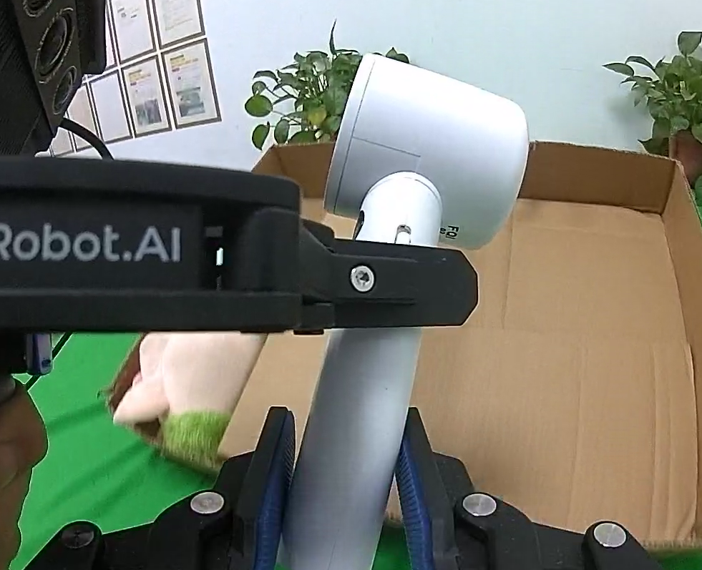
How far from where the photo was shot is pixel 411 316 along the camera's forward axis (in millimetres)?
92

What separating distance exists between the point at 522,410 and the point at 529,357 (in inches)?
1.69

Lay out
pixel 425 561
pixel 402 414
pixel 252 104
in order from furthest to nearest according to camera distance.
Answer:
pixel 252 104 > pixel 402 414 > pixel 425 561

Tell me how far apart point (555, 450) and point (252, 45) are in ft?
4.505

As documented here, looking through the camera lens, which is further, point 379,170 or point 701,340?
point 701,340

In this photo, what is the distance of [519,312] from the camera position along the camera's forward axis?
1.066ft

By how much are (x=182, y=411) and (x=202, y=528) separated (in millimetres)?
200

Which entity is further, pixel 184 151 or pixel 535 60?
pixel 184 151

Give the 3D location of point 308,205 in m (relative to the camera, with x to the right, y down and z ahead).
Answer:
(-0.046, -0.088, 0.479)

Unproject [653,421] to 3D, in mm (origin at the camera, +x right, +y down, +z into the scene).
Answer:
(206, 90, 237)

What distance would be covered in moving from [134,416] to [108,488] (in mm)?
94

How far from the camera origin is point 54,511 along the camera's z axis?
258 mm

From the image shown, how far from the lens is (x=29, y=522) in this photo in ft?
0.805

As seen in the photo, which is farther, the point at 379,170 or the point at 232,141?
the point at 232,141

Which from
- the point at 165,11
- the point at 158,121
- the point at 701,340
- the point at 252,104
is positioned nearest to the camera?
the point at 701,340

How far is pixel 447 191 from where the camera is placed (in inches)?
4.80

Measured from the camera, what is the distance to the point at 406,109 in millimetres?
114

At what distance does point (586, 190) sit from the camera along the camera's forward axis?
0.378 m

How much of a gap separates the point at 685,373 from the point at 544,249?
164 mm

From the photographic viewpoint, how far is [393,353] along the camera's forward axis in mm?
99

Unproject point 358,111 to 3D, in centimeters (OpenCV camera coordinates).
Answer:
(0.2, -4.7, 11.4)

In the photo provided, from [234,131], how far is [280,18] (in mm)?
426

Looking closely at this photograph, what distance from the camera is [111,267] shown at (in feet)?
0.158
